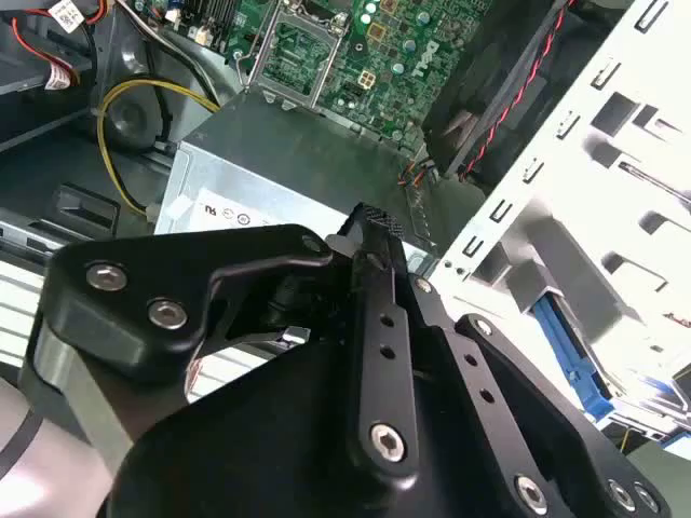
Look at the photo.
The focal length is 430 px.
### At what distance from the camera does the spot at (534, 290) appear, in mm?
~383mm

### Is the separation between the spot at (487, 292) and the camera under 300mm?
No

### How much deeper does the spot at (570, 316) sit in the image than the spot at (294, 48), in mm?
~53mm

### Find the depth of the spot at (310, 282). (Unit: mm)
~110mm

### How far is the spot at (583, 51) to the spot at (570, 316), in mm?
~249mm

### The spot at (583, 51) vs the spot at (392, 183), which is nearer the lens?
The spot at (583, 51)

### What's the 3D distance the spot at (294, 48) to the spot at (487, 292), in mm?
~289mm

